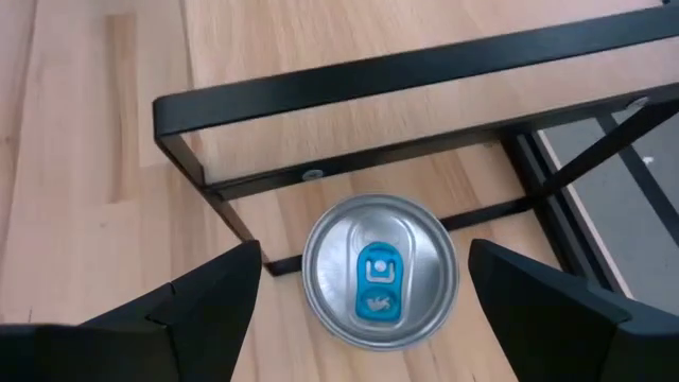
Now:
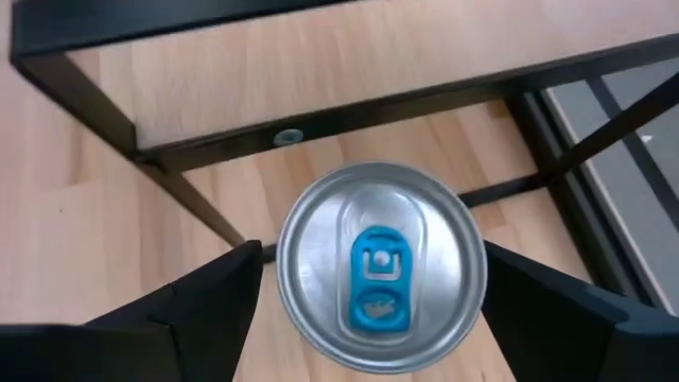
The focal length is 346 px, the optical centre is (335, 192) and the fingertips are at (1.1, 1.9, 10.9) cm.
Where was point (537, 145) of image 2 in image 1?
[524, 174]
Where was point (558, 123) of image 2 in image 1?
[544, 155]
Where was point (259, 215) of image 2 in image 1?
[276, 234]
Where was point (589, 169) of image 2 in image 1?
[570, 193]
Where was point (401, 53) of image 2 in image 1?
[398, 113]
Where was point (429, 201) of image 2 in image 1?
[417, 223]
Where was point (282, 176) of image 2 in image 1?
[298, 202]
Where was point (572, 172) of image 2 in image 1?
[554, 196]
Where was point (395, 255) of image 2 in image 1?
[390, 263]
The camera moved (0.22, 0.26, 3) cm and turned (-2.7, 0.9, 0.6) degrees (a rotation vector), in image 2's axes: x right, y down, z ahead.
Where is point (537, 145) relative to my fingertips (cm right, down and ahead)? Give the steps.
In image 1: (524, 174)
Lens distortion: small
Corrected for the turn = (524, 174) rotated by (2.7, -0.9, -0.6) degrees = (517, 156)
Parallax in x = 517 − 537 = -20 px
Pixels from centre = 517 − 335 = 182 px
Depth = (focal length × move right − pixels from centre × move ahead) / parallax = (346 × 0.22 − 182 × 3) / (-20) = (76.12 − 546) / (-20) = -469.88 / (-20) = 23.5 cm
Right of the camera = (x − centre x) × depth / focal length = (537 − 335) × 23.5 / 346 = 13.7 cm
Down from the camera = (y − centre y) × depth / focal length = (145 − 192) × 23.5 / 346 = -3.2 cm
Offset = (right, down, depth) − fingertips = (13.7, -3.2, 23.5) − (1.1, 1.9, 10.9) = (12.6, -5.1, 12.6) cm
Between the fingers? no
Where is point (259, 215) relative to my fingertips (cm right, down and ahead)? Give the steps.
In image 1: (276, 234)
Lens distortion: small
Corrected for the turn = (276, 234) rotated by (2.7, -0.9, -0.6) degrees = (271, 218)
Parallax in x = 271 − 259 = 12 px
Pixels from centre = 271 − 335 = -64 px
Depth = (focal length × move right − pixels from centre × move ahead) / parallax = (346 × 0.22 − (-64) × 3) / 12 = (76.12 − (-192)) / 12 = 268.12 / 12 = 22.3 cm
Right of the camera = (x − centre x) × depth / focal length = (259 − 335) × 22.3 / 346 = -4.9 cm
Down from the camera = (y − centre y) × depth / focal length = (215 − 192) × 22.3 / 346 = 1.5 cm
Offset = (right, down, depth) − fingertips = (-4.9, 1.5, 22.3) − (1.1, 1.9, 10.9) = (-6.0, -0.4, 11.4) cm
Between the fingers? no
